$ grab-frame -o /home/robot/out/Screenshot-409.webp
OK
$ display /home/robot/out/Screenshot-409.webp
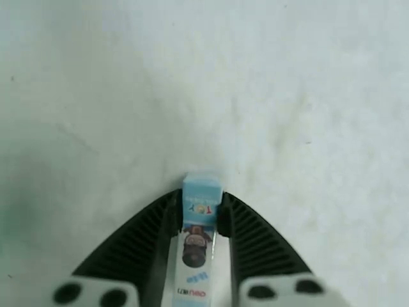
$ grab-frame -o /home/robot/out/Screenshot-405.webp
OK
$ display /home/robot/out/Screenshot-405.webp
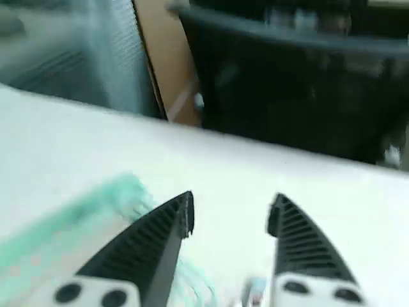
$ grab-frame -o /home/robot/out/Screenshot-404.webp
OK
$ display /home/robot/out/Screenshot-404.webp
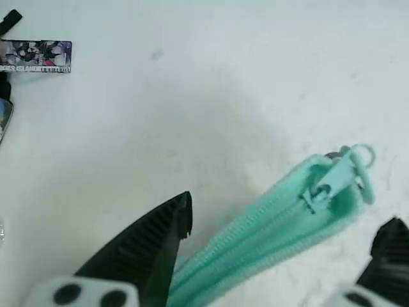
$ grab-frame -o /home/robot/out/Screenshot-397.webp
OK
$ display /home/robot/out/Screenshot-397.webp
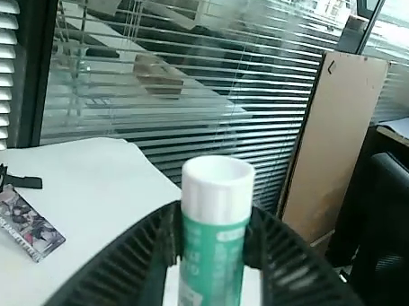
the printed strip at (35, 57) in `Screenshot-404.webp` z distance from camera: 0.40 metres
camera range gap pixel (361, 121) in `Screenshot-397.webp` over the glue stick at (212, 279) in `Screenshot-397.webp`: 1.13 metres
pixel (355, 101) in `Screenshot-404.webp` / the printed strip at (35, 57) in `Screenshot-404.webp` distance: 0.41 metres
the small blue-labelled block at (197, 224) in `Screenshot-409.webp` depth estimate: 0.13 metres
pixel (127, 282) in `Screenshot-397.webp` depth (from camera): 0.10 metres
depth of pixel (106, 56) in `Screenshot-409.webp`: 0.12 metres
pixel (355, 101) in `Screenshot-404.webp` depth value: 0.31 metres
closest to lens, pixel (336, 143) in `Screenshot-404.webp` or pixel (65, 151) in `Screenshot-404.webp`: Pixel (336, 143) in `Screenshot-404.webp`
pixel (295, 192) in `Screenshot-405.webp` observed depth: 0.43 metres
